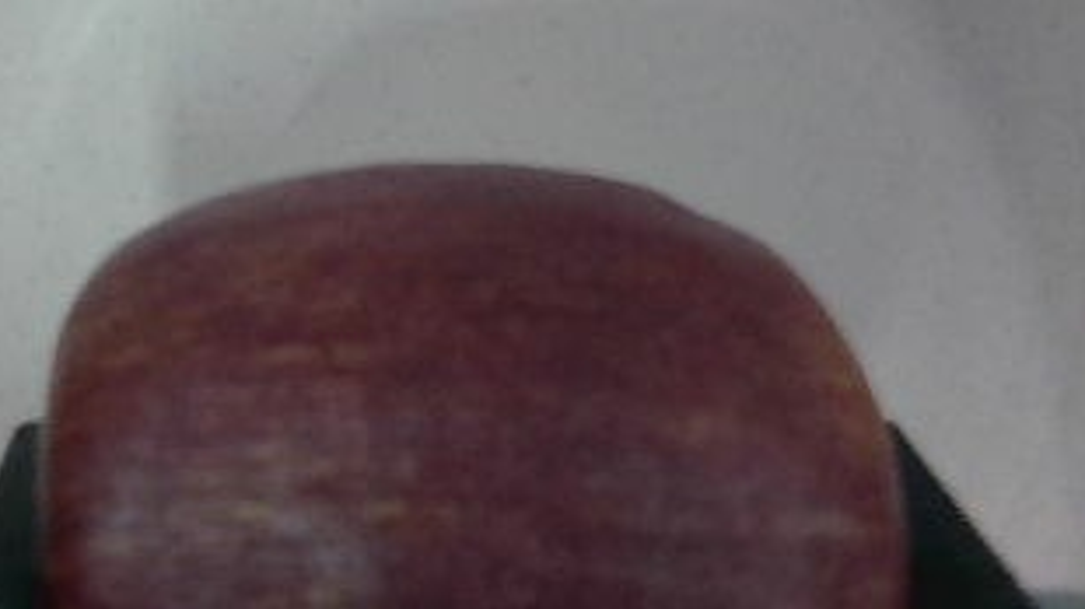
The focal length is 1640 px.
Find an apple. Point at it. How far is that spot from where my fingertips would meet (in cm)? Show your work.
Where the fingertips would meet: at (458, 500), depth ≈ 15.9 cm
Apple: at (470, 502), depth ≈ 10.7 cm
Ahead = object depth - fingertip depth = 10.7 - 15.9 = -5.2 cm
Right of the fingertips ≈ -0.3 cm
Down from the fingertips ≈ -1.2 cm
Straight-line distance = sqrt(ahead^2 + right^2 + down^2) = sqrt((-5.2)^2 + (-0.3)^2 + (-1.2)^2) = 5.3 cm
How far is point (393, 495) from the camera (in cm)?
10.8
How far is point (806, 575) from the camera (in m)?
0.11
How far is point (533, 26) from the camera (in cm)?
18.7
